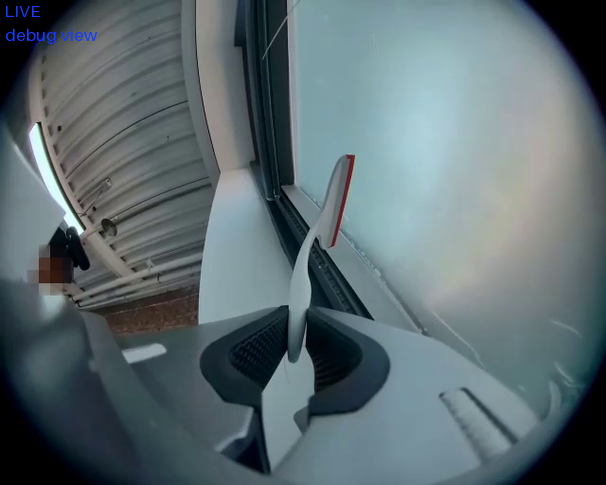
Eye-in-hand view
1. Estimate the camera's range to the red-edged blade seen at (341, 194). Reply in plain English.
The depth of the red-edged blade seen at (341, 194) is 4.5 inches.
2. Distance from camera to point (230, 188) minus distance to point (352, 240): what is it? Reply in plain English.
Along the optical axis, point (230, 188) is offset behind point (352, 240) by 17.5 inches.
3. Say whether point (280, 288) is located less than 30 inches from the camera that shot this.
Yes.
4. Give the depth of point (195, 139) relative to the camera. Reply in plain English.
The depth of point (195, 139) is 34.2 inches.
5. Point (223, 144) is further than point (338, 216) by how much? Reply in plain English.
The depth gap between point (338, 216) and the farther point (223, 144) is 26.8 inches.
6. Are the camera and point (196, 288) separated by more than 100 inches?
No.
